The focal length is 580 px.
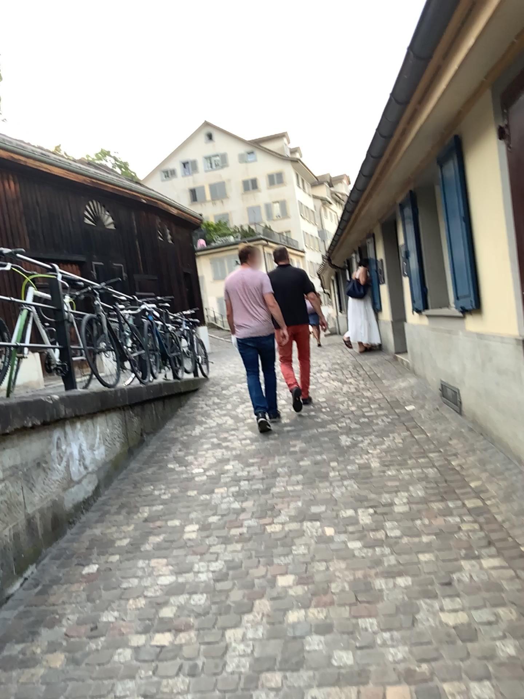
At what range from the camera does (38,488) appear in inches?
140

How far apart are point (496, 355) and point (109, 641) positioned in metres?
2.87

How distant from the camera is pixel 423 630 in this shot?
234 cm

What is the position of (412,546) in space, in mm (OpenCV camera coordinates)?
(776, 1034, 3031)

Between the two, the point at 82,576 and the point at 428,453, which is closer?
the point at 82,576

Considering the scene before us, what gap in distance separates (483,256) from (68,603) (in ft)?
10.8

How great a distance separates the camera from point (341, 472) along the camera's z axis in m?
4.30

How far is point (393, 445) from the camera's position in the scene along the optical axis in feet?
15.6

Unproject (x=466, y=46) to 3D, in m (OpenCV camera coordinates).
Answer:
(1.05, -1.54, 2.99)

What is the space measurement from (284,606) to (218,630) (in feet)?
1.04

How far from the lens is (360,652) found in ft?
7.41

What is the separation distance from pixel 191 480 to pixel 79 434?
93 cm

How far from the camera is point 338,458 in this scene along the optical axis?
462cm

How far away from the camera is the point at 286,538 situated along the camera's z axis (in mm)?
3340

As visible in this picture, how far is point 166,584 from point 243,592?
44 cm

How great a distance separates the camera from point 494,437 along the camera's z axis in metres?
4.22

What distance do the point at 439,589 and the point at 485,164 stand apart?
2548mm

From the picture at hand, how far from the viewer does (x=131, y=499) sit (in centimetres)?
429

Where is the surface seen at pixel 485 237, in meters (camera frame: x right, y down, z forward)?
(1.48, -0.73, 3.86)
